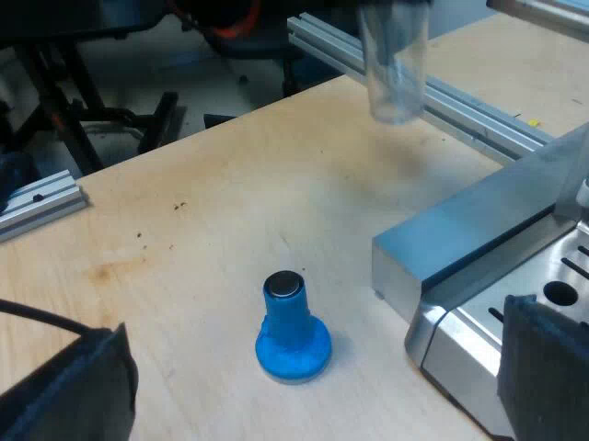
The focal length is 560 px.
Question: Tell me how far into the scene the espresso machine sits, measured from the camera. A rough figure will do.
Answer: Around 37 cm

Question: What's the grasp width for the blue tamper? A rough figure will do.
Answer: Around 4 cm

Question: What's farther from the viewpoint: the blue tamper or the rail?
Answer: The rail

